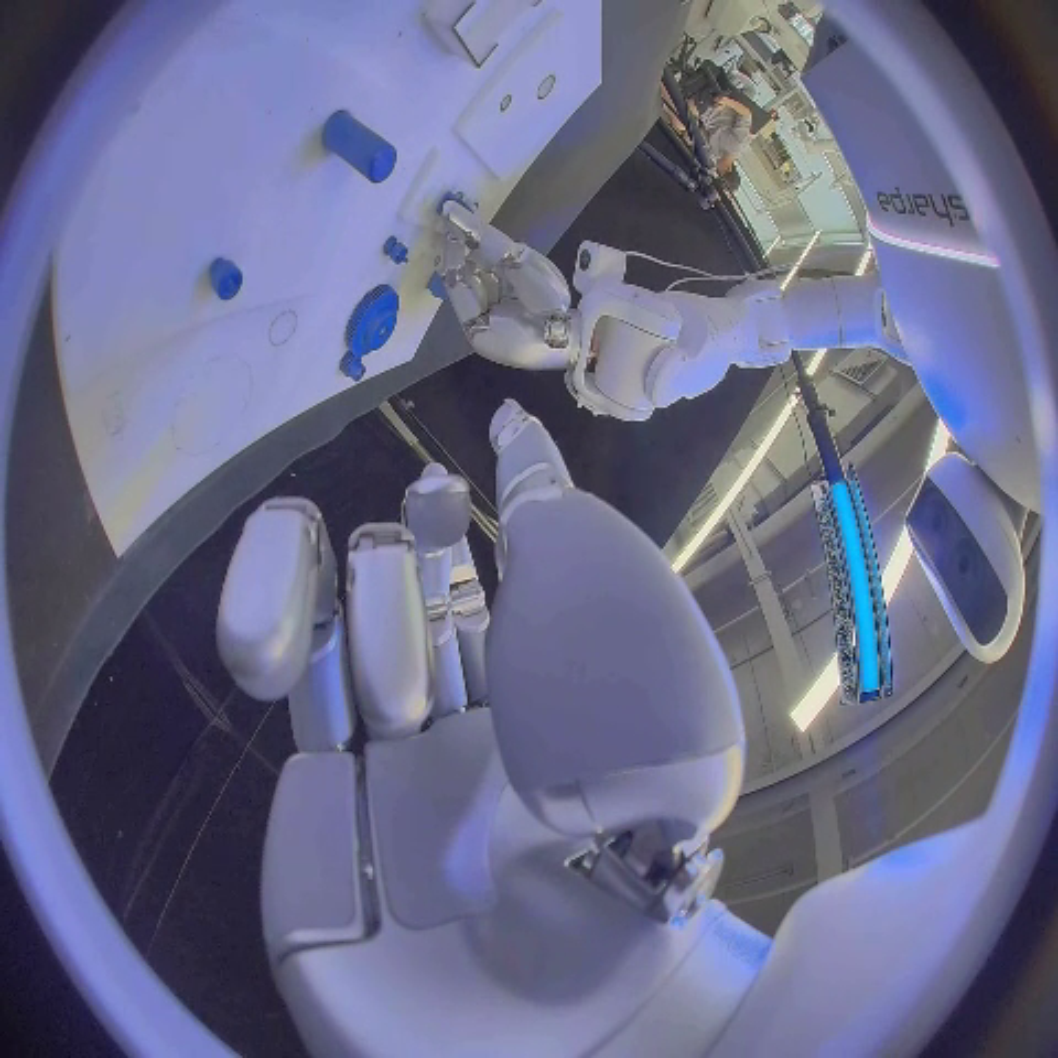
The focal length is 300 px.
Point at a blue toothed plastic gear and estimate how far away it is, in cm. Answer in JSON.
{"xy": [373, 320], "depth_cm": 22.0}
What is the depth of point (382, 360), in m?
0.322
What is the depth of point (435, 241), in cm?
23.4
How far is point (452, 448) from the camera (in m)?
1.020
